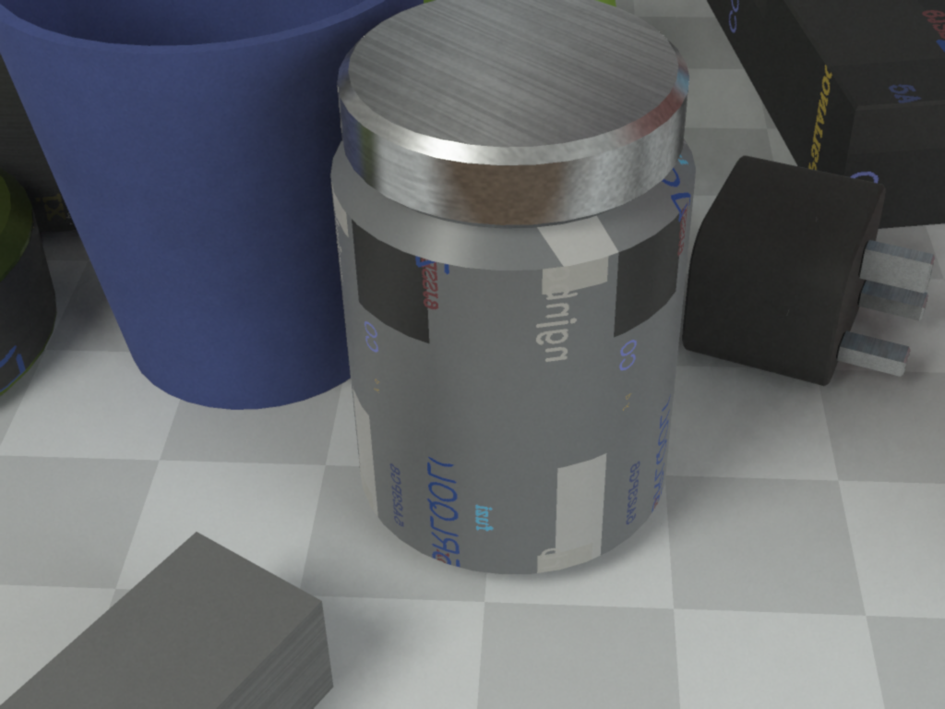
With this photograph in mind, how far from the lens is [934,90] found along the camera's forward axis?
344 mm

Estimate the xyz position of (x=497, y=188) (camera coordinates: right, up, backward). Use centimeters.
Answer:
(0.4, 2.6, -21.2)

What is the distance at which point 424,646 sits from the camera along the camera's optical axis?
26.0 centimetres

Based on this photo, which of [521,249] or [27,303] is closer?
[521,249]

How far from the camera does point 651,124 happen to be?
21.7 centimetres

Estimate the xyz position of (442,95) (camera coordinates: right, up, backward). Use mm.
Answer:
(-5, 42, -223)

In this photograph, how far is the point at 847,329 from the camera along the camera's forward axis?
32.2 cm

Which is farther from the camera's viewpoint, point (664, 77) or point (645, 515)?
point (645, 515)

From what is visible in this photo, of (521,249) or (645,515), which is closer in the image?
(521,249)

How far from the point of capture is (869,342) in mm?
310

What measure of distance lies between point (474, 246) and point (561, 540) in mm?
69

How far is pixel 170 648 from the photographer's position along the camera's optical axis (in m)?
0.230

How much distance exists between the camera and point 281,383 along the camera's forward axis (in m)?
0.308

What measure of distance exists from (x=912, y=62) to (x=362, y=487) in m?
0.184

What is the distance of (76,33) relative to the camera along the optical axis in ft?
1.002

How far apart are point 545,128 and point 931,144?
17.1cm

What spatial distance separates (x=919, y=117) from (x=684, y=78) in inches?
5.43

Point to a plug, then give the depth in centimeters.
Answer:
(798, 273), 29.5 centimeters
